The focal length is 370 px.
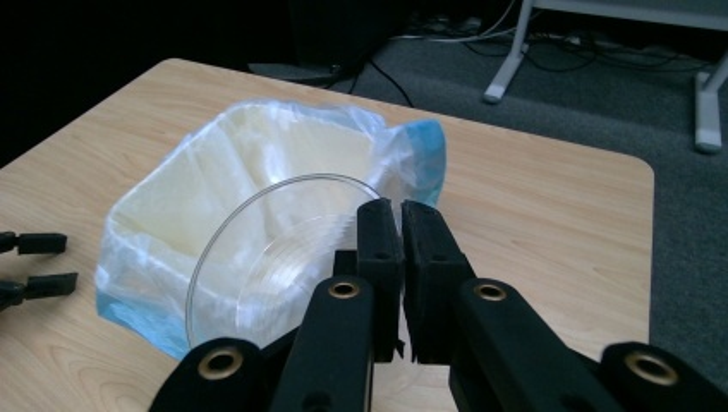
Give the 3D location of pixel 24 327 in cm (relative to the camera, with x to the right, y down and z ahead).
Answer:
(-33.3, 12.0, 36.5)

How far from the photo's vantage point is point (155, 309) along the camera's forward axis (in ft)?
0.762

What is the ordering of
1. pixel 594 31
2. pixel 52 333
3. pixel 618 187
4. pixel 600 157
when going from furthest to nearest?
pixel 594 31 → pixel 600 157 → pixel 618 187 → pixel 52 333

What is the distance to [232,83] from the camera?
24.54 inches

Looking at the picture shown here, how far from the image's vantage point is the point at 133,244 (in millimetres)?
230

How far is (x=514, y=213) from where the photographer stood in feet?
1.307

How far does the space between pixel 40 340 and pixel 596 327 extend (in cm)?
50.9

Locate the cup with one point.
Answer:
(260,265)

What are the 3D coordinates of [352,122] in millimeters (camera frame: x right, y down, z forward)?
(-8, -62, 280)

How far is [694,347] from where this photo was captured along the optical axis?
876 millimetres

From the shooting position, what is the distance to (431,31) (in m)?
1.981

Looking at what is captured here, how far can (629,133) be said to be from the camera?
1367 mm

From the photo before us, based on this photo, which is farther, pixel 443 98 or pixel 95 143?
pixel 443 98

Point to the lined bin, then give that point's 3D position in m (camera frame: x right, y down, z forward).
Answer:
[174, 196], at (-0.145, -0.007, 0.284)

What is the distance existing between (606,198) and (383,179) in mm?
291

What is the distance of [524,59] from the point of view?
1.751 metres

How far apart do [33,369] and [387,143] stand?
0.378m

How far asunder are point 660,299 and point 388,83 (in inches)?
50.47

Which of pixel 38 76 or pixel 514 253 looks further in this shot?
pixel 38 76
